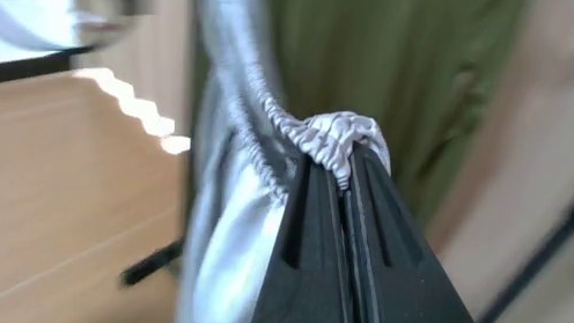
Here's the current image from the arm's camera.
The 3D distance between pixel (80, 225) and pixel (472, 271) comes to 108 cm.
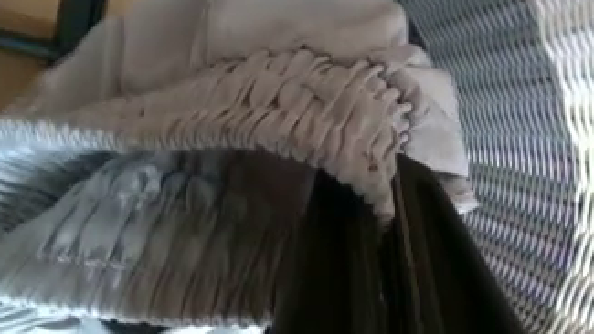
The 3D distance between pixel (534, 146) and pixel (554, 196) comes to 5 cm.
